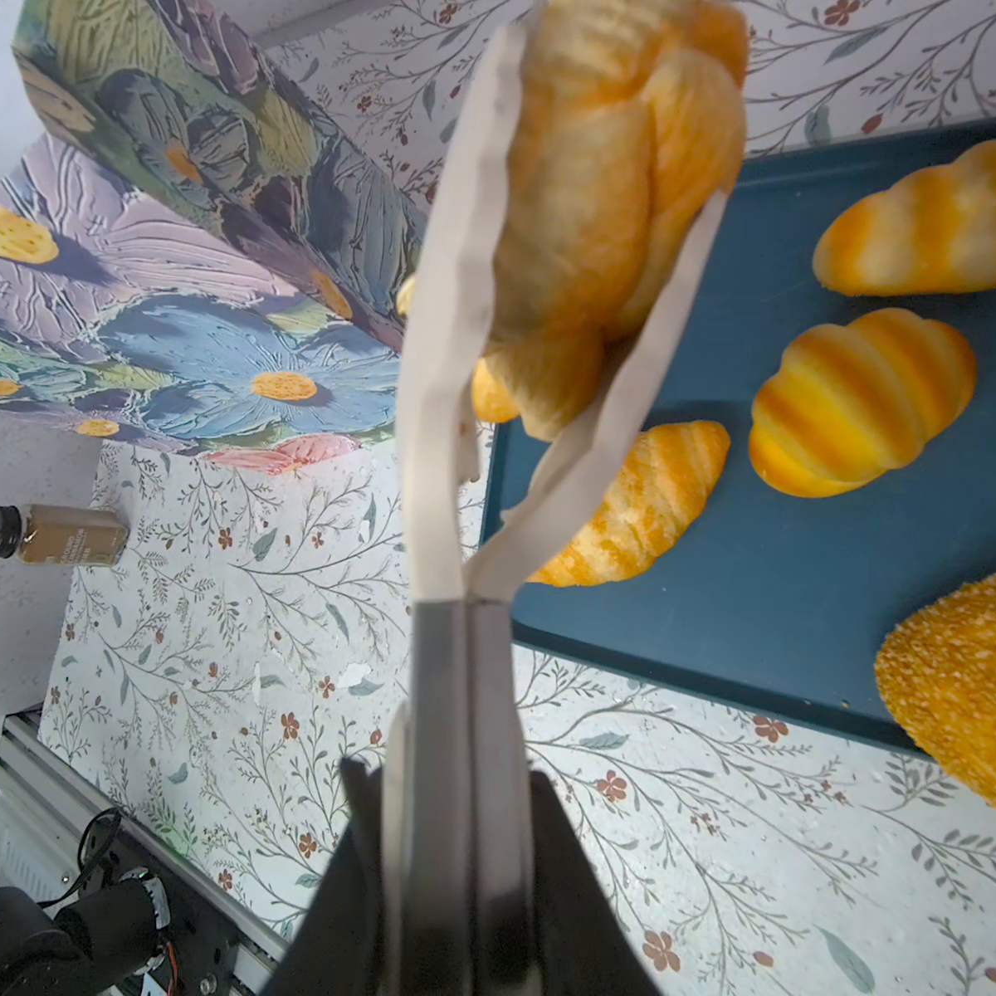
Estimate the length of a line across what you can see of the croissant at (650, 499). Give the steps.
Physical size ≈ 10.1 cm
Edges: (585, 585), (711, 421)
Apparent size = √((711 - 585)² + (585 - 421)²) = 207 px
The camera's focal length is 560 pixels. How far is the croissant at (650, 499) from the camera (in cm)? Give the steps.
Depth = focal length · physical size / apparent size = 560 · 10.1 / 207 = 27.3 cm
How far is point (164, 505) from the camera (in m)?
0.541
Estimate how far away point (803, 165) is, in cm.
29.7
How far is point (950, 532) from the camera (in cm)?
24.9
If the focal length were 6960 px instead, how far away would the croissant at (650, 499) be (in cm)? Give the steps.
Depth = focal length · physical size / apparent size = 6960 · 10.1 / 207 = 339.6 cm
